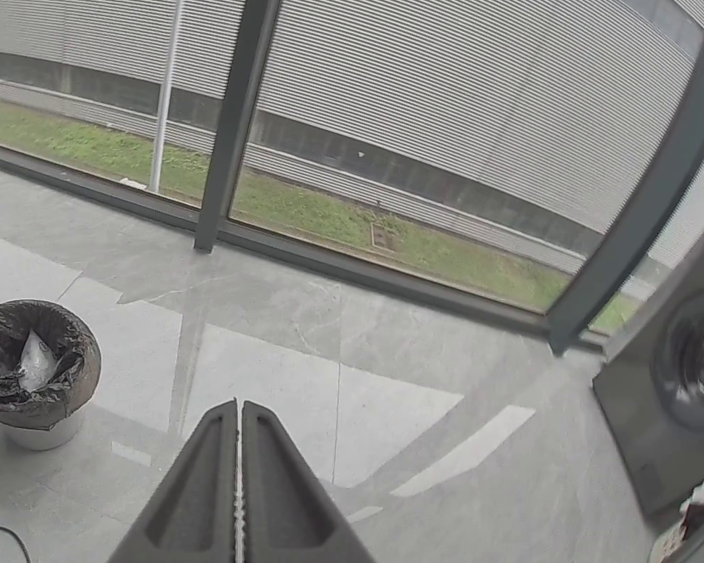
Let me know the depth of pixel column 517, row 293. 152.3 centimetres.
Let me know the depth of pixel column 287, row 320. 109.6 centimetres.
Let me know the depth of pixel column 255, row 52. 78.0 centimetres.
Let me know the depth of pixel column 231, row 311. 102.5 centimetres.
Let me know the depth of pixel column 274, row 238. 128.1 centimetres.
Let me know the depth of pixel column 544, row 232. 133.3 centimetres.
